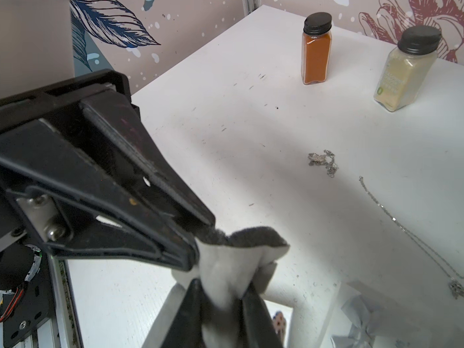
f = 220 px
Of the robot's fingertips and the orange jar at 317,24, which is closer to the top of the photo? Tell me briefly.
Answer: The orange jar at 317,24 is closer to the top edge than the robot's fingertips.
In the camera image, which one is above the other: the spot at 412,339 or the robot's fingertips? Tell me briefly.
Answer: In the camera image, the robot's fingertips are above the spot at 412,339.
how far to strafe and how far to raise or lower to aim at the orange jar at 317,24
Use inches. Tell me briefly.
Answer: You'd go 6.0 inches to the right and 4.5 inches up.
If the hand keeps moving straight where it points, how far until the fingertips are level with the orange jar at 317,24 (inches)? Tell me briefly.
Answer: That'd be 13.8 inches.
